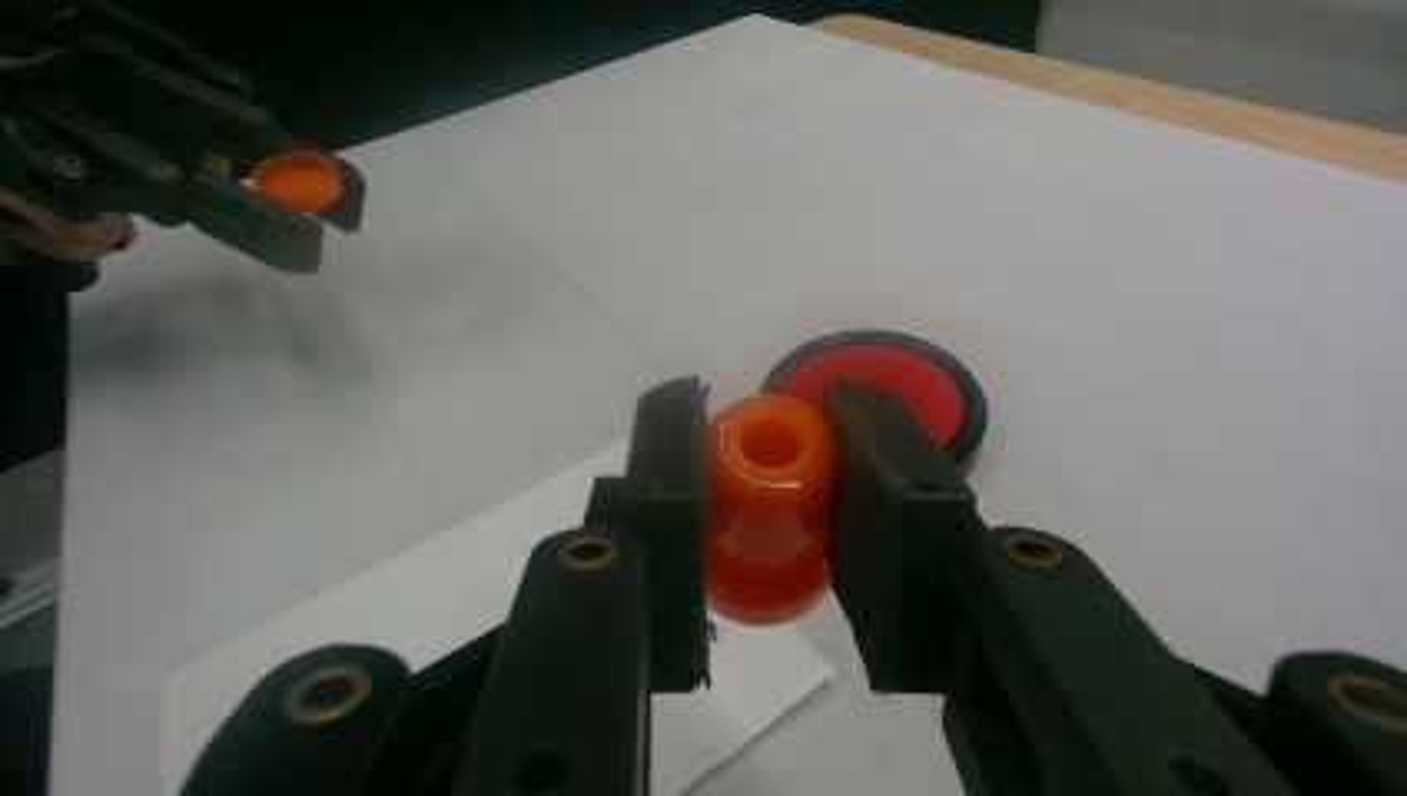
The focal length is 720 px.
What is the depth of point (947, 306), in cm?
27.2
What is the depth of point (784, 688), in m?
0.169
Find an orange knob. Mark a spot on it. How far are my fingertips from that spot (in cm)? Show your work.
Where the fingertips would meet: at (758, 452), depth ≈ 11.2 cm
Orange knob: at (768, 436), depth ≈ 9.6 cm
Forward = object depth - fingertip depth = 9.6 - 11.2 = -1.6 cm
Right of the fingertips ≈ 0.0 cm
Down from the fingertips ≈ -0.3 cm
Straight-line distance = √(forward² + right² + down²) = √((-1.6)² + 0.0² + (-0.3)²) = 1.6 cm
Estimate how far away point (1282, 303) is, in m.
0.251
